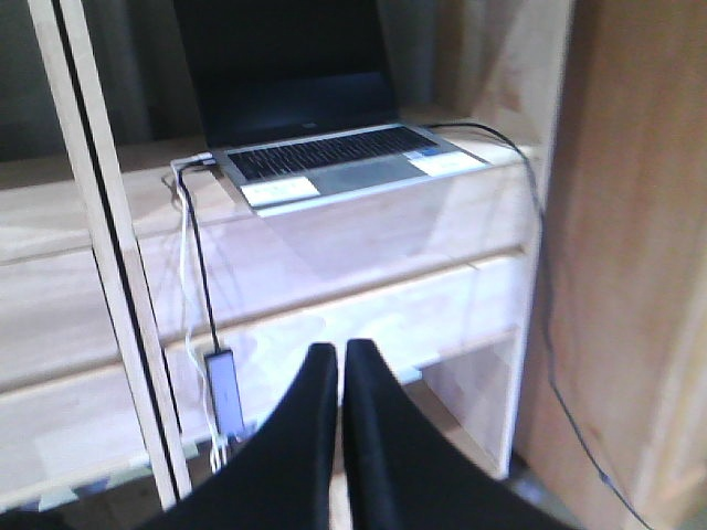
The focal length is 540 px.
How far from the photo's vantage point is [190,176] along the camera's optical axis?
0.714 metres

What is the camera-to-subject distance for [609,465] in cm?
101.0

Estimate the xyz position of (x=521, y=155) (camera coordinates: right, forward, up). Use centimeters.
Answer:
(25.2, 76.7, 12.0)

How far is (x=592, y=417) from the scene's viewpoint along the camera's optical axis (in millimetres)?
1016

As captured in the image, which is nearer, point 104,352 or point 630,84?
point 104,352

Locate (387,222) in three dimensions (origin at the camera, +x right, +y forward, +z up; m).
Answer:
(0.062, 0.728, 0.025)

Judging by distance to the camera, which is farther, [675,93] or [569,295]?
[569,295]

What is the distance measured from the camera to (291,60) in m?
0.811

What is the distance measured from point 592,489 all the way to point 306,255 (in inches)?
31.14

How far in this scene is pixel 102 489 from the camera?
1072mm

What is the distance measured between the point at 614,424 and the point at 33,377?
0.909 meters

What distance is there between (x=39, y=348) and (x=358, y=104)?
54.3 cm

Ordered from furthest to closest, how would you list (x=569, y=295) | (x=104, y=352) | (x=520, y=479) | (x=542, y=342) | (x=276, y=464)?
(x=520, y=479), (x=542, y=342), (x=569, y=295), (x=104, y=352), (x=276, y=464)

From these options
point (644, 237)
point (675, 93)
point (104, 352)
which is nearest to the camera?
point (104, 352)

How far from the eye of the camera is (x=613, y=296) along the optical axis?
35.48 inches

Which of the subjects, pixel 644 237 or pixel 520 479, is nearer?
pixel 644 237

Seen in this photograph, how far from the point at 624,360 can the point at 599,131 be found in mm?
378

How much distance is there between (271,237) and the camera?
2.183 feet

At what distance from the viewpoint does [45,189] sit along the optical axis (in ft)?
2.245

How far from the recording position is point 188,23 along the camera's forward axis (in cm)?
76.1

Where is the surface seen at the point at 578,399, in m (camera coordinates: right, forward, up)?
(0.445, 1.038, -0.295)

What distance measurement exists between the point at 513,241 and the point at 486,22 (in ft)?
1.102

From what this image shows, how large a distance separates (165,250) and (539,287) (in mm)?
727
